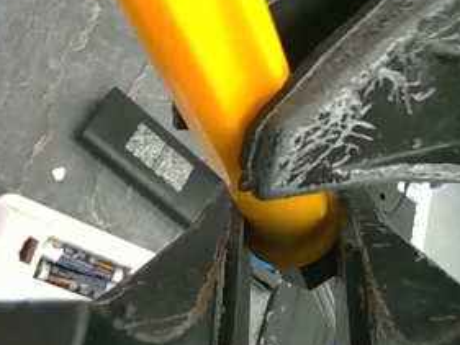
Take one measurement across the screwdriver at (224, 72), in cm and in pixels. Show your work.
True size: about 1.6 cm
Edges: (175, 99), (279, 43)
Apparent size = sqrt((279 - 175)^2 + (99 - 43)^2) = 118 px
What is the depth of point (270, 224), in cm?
11.1
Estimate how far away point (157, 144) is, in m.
0.36
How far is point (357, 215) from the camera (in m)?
0.12
